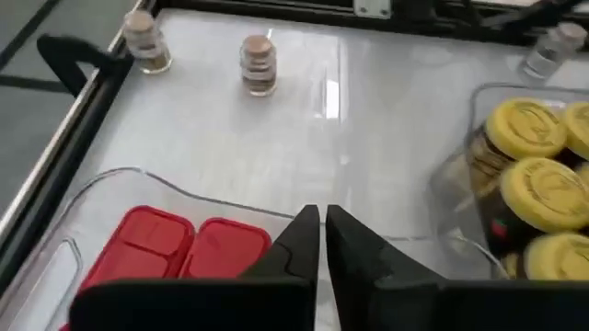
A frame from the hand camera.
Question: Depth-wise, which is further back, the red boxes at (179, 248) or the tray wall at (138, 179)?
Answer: tray wall

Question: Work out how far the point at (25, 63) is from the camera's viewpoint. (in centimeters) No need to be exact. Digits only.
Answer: 158

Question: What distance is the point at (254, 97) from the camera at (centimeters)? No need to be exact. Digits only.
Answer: 36

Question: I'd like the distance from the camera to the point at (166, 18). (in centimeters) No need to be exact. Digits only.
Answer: 43

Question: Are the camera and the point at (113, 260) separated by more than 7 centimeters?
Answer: yes

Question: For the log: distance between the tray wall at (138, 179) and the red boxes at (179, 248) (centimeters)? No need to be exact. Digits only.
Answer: 15

